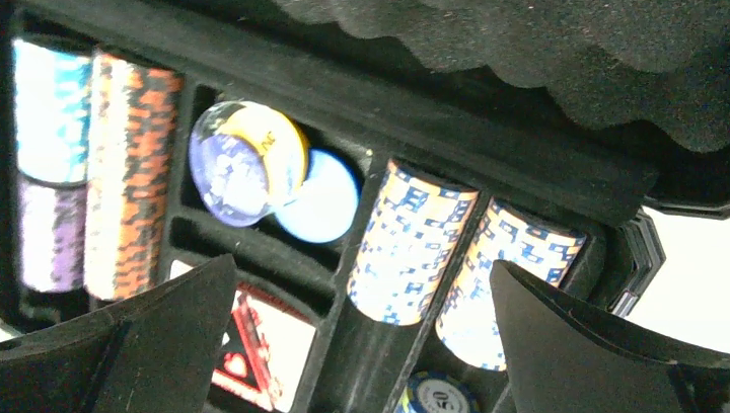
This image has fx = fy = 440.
How distant is point [418, 108] from point [15, 31], in m? Round it. Answer: 0.21 m
What's the additional depth of point [196, 191] compared with point [460, 276], in m? Round it. Answer: 0.05 m
Is it more than 0.13 m from the camera to point [15, 31]? Return a boolean. Answer: true
Give the depth of point [3, 92] relative to the camera. I need it in m. Round it. Answer: 0.23 m
Report the depth value at point [466, 372]. I need it in m. Round it. Answer: 0.22 m
